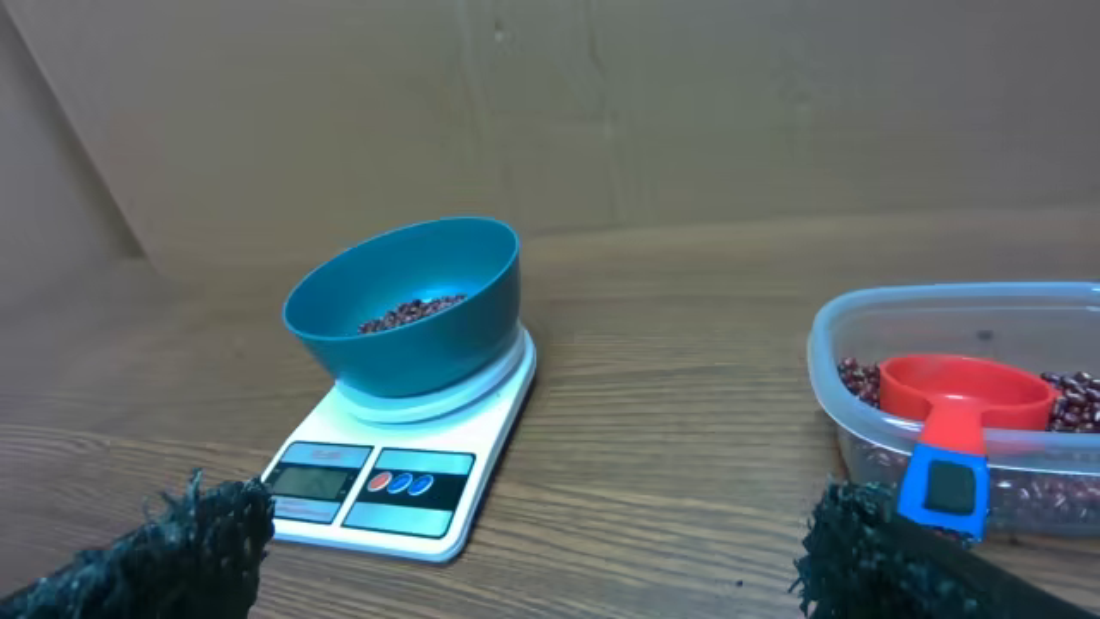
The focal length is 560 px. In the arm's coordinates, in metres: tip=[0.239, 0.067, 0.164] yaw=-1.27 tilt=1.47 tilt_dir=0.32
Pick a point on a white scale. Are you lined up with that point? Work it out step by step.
White scale: pixel (380, 470)
Going straight down, the gripper lands: below the picture
Gap right in the picture ≈ -0.135 m
Gap up in the picture ≈ 0.181 m
Picture right, in the arm's axes = (cos(yaw), sin(yaw)) = (cos(-1.27), sin(-1.27)) = (0.296, -0.955)
Picture up, in the arm's axes = (-sin(yaw), cos(yaw)) = (0.955, 0.296)
Move = gap right · picture right + gap up · picture up = -0.135 · (0.296, -0.955) + 0.181 · (0.955, 0.296) = (0.133, 0.183) m
New position = tip + move = (0.239, 0.067) + (0.133, 0.183) = (0.372, 0.250) m
Distance to move = √(0.133² + 0.183²) = 0.226 m
Lined up (within 0.02 m)? 0.226 ≥ 0.02, so no
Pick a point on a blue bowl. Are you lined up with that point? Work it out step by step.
Blue bowl: pixel (449, 257)
Going straight down, the gripper lands: below the picture
Gap right in the picture ≈ -0.103 m
Gap up in the picture ≈ 0.357 m
Picture right, in the arm's axes = (cos(yaw), sin(yaw)) = (cos(-1.27), sin(-1.27)) = (0.296, -0.955)
Picture up, in the arm's axes = (-sin(yaw), cos(yaw)) = (0.955, 0.296)
Move = gap right · picture right + gap up · picture up = -0.103 · (0.296, -0.955) + 0.357 · (0.955, 0.296) = (0.310, 0.204) m
New position = tip + move = (0.239, 0.067) + (0.310, 0.204) = (0.549, 0.271) m
Distance to move = √(0.310² + 0.204²) = 0.371 m
Lined up (within 0.02 m)? 0.371 ≥ 0.02, so no
